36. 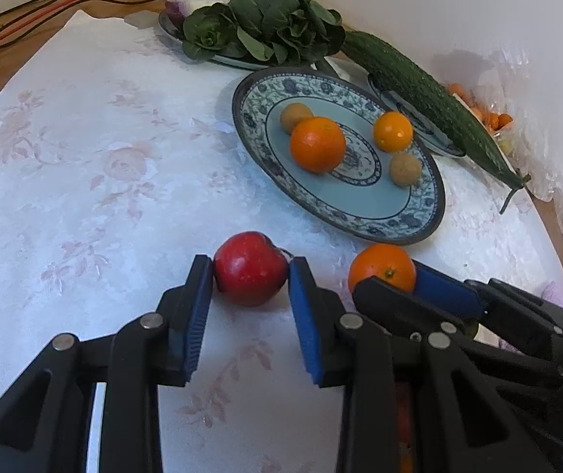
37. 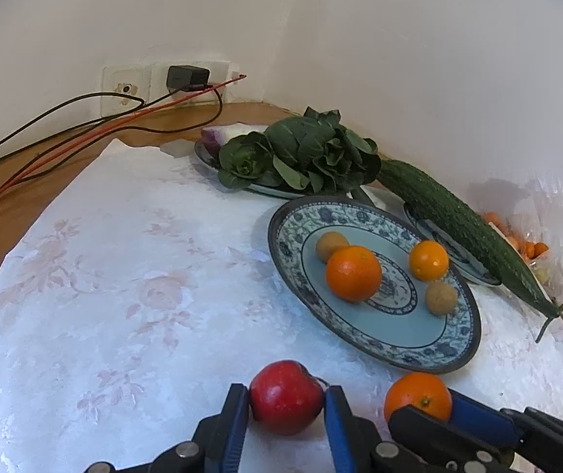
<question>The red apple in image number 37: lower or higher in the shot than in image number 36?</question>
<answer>Lower</answer>
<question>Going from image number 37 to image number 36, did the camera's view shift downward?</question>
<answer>Yes</answer>
